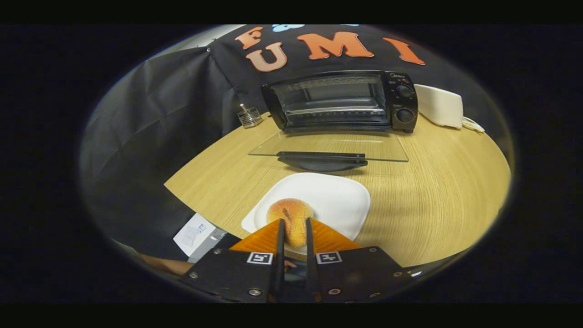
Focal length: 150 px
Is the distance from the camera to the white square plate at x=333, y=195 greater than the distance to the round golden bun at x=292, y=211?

Yes

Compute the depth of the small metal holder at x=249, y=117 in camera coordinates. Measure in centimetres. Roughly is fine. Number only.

70

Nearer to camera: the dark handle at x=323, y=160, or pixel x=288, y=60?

dark handle at x=323, y=160

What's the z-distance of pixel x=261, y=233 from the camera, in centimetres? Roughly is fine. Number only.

11

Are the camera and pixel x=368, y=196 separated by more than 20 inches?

No

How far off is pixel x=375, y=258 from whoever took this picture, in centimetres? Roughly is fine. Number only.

6

